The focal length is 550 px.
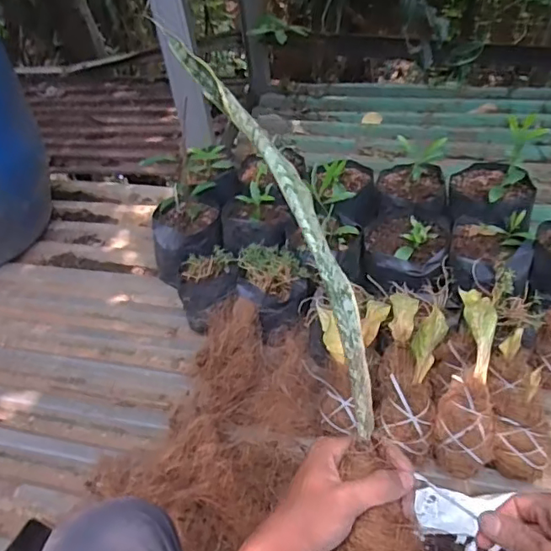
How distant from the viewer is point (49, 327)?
114.1 cm

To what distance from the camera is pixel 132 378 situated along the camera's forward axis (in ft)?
3.292

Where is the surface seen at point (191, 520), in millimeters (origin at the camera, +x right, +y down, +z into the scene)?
(-114, 333, 742)

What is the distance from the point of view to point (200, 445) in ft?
2.611

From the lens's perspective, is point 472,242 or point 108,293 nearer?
point 472,242

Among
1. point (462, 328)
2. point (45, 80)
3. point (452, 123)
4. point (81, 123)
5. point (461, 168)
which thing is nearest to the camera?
point (462, 328)

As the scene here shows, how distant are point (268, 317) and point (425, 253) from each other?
31.2cm

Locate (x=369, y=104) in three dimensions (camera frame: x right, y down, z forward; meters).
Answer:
(0.282, -0.513, 1.641)

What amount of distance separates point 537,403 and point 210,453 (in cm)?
47.4

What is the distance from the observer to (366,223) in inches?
41.89

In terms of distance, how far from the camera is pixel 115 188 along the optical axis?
1.489m

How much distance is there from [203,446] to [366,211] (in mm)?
549

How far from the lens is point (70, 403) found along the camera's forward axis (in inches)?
38.82

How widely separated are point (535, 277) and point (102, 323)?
2.755ft

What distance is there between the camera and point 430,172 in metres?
1.125

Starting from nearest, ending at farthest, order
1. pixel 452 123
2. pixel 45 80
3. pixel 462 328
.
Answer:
1. pixel 462 328
2. pixel 452 123
3. pixel 45 80

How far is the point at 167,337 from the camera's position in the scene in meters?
1.082

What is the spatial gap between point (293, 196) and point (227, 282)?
0.626 metres

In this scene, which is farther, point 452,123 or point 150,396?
point 452,123

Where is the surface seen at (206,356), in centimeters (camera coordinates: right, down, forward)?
(-12.3, 14.6, 98.2)

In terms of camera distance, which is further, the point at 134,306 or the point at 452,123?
the point at 452,123

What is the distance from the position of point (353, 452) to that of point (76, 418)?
689mm

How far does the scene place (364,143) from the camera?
1472 millimetres
